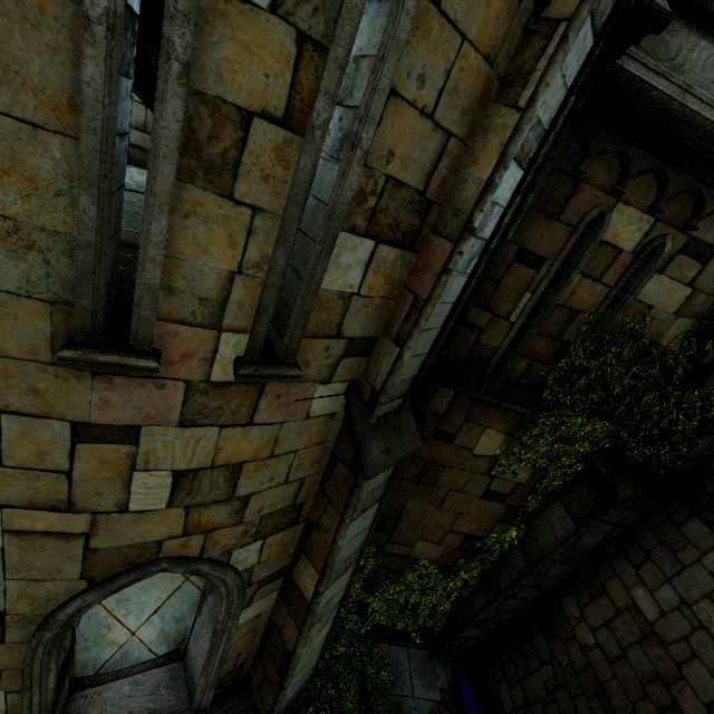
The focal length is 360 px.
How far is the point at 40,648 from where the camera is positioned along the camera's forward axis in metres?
3.33

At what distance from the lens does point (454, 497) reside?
20.6 ft

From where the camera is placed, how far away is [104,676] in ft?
17.8

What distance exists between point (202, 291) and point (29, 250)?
0.86m

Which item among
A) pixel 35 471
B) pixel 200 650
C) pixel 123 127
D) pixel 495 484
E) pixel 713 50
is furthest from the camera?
pixel 495 484

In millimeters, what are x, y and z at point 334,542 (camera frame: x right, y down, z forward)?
(-259, 2104, 4043)

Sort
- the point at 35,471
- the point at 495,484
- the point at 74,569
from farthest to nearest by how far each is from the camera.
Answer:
the point at 495,484 → the point at 74,569 → the point at 35,471

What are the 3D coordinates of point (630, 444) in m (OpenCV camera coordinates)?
(4.14, 1.33, 5.40)

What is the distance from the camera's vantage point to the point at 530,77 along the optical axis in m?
2.44

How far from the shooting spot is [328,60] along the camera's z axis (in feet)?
6.07

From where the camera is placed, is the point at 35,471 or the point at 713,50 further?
the point at 713,50

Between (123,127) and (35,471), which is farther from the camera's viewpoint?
(35,471)

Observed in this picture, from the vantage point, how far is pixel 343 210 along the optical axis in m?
2.35

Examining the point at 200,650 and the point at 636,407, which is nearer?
the point at 200,650

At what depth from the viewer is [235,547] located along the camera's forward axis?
3.86 meters

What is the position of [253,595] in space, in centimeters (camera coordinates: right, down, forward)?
(-134, 310, 464)

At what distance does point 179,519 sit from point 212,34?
3.50 m

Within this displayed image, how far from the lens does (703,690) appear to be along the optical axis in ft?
13.9

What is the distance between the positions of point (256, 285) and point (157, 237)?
0.62 metres

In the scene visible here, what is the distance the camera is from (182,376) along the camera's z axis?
2.56 metres

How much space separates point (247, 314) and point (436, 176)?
1.76 m

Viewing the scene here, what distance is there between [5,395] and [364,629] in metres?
7.37

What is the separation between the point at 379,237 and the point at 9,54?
2084 mm
